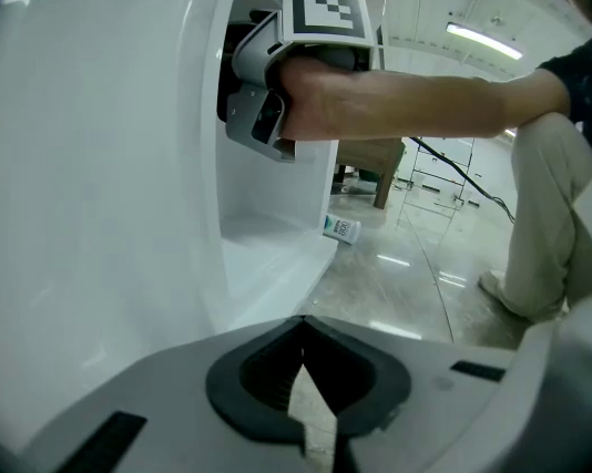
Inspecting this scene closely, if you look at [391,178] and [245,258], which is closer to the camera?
[245,258]

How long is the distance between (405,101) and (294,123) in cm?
9.0

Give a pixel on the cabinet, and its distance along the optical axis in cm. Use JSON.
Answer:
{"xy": [273, 228], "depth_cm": 30.7}

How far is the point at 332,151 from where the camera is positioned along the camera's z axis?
0.903ft

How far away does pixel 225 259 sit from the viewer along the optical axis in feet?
0.665

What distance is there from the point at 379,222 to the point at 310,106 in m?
0.639

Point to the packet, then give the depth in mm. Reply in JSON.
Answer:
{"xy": [340, 226], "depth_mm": 438}

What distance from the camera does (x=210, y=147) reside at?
8.7 centimetres

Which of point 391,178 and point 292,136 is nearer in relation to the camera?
point 292,136

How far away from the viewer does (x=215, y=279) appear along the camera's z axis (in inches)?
4.95

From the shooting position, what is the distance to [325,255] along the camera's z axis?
0.302 m

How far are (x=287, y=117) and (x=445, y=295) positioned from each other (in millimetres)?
438

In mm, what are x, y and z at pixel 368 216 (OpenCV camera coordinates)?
(321, -88, 703)

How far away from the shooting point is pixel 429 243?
1.713 ft

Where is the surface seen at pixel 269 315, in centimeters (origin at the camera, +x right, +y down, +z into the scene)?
(-2.9, 8.8, 17.5)

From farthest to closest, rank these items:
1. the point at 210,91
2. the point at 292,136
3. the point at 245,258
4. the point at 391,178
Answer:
1. the point at 391,178
2. the point at 245,258
3. the point at 292,136
4. the point at 210,91

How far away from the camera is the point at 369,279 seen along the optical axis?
32.4cm

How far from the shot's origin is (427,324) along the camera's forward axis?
8.83 inches

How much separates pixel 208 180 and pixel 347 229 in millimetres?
388
